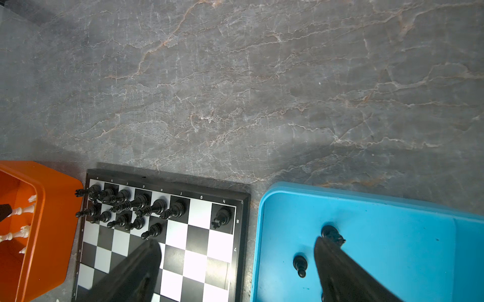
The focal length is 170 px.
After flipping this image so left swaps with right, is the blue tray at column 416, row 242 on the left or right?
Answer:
left
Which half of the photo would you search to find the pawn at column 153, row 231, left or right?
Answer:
left
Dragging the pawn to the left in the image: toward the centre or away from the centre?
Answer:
away from the centre
